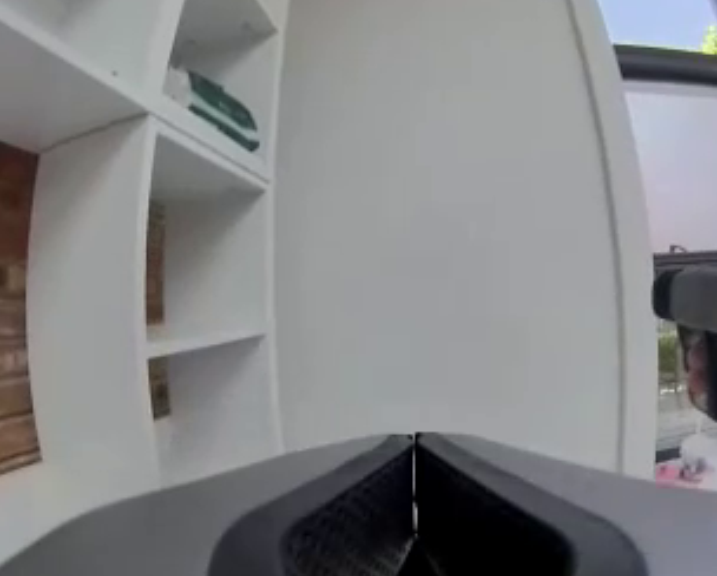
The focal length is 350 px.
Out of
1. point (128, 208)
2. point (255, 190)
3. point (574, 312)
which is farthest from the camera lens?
point (574, 312)

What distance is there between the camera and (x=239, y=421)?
2.048 ft

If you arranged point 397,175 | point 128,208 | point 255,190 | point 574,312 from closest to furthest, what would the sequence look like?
point 128,208 → point 255,190 → point 574,312 → point 397,175

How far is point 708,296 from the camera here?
11.1 centimetres

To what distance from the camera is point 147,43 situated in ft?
1.114

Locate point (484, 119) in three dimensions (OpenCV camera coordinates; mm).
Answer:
(341, -466, 871)

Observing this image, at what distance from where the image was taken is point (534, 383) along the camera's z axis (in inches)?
31.72

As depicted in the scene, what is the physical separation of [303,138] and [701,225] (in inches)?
62.53

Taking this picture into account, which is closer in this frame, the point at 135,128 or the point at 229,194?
the point at 135,128

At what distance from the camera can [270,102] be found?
24.54 inches

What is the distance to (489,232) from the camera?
85.5cm

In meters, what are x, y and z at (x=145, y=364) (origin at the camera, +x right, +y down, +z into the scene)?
(-0.223, 0.082, 0.352)

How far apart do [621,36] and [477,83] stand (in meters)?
0.958

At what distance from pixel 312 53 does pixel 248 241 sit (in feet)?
2.597

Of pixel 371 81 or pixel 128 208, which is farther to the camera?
pixel 371 81

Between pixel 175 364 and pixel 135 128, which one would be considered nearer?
pixel 135 128

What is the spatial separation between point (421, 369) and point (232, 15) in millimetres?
895

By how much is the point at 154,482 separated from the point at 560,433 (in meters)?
0.852

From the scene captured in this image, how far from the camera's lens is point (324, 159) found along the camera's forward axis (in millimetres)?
985

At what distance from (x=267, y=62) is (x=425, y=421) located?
0.890 m

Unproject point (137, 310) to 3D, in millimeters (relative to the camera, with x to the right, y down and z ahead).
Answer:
(-228, 26, 349)

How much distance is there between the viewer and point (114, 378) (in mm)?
355

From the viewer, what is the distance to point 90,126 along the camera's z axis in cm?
36.5
